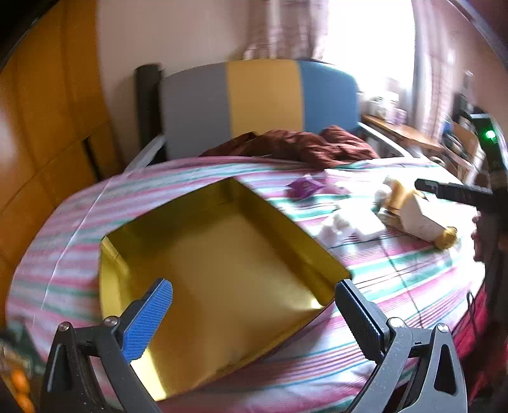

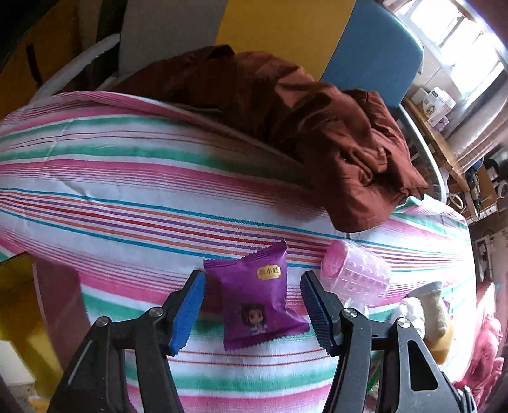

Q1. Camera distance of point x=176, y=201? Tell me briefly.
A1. Somewhere near 14.5 cm.

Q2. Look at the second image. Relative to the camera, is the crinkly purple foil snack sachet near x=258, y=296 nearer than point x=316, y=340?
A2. Yes.

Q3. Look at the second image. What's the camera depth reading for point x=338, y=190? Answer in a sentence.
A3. I'd say 14.3 cm.

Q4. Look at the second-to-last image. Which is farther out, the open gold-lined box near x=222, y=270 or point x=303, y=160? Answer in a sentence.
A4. I'd go with point x=303, y=160.

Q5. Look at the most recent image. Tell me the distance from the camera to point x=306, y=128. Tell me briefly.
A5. 13.7 cm.

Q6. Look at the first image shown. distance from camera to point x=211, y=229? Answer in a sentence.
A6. The depth is 33.3 cm.

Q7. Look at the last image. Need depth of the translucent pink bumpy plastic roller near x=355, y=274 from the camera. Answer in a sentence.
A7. I'd say 12.8 cm.

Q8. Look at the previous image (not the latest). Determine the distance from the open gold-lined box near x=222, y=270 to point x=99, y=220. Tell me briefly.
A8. Roughly 37.2 cm in a straight line.

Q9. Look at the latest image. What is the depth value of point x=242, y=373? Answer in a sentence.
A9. That's 11.0 cm.

